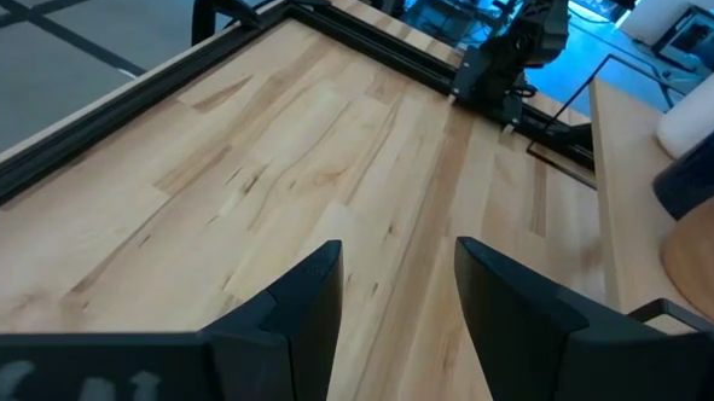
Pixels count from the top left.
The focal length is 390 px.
Relative to the jaws, the side-to-side position of the black mug at x=704, y=173 is 0.298 m to the right.
The black mug at x=704, y=173 lies ahead of the gripper tips, along the gripper axis, by 0.237 m.
